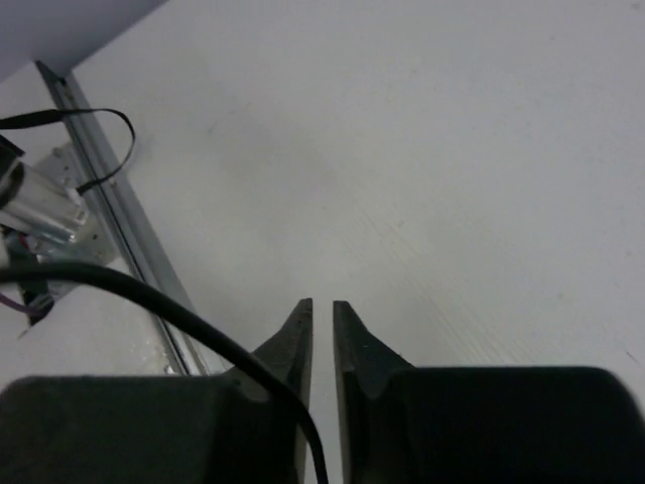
### How far away does pixel (x=384, y=213) sit from the point where this was shot (inches)? A rough figure will do. Tell me briefly.
15 in from the camera.

### Say the depth of pixel (x=458, y=100). (Unit: inches) A rough figure will do. Tell me briefly.
It's roughly 16 in from the lens.

### In terms of distance to the camera, which is greater: pixel (x=384, y=316) or pixel (x=78, y=257)? Tell me briefly.
Pixel (x=78, y=257) is further away.

### I want to know how far pixel (x=201, y=155) is from the camera. (Unit: inches) A rough figure will do. Tell me briefly.
It's roughly 18 in from the lens.

